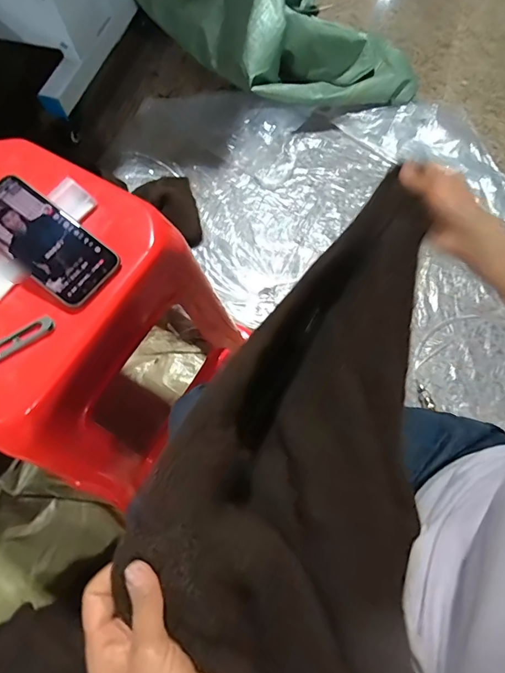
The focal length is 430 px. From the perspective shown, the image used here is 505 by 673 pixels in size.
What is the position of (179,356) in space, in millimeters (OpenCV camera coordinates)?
(-158, 39, 936)

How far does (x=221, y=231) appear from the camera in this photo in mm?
1068

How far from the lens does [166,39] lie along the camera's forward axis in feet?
3.995

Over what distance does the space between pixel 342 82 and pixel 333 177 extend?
0.319 meters

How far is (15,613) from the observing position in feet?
2.664

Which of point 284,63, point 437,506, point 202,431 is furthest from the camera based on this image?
point 284,63

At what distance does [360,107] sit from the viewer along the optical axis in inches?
45.06

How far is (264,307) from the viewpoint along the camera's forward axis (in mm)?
991

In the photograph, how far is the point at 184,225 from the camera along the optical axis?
1.032m

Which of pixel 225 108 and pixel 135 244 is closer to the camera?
pixel 135 244

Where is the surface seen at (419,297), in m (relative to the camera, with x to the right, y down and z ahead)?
(0.387, -0.093, 0.994)

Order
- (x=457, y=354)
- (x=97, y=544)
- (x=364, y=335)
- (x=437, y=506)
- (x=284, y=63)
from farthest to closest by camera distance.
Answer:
(x=284, y=63) → (x=457, y=354) → (x=97, y=544) → (x=364, y=335) → (x=437, y=506)

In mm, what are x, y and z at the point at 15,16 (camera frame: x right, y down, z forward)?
(-594, -802, 1009)

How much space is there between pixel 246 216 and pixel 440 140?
578 millimetres

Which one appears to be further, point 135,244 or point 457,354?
point 457,354

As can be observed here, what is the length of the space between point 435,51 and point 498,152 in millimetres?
434

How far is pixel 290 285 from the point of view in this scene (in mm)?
1012

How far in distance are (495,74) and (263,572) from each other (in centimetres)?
150.7

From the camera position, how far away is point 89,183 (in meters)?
0.508

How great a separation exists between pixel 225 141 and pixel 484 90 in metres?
0.793

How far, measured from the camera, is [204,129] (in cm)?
116.6

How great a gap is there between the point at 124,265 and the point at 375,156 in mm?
915

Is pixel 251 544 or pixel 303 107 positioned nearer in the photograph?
pixel 251 544
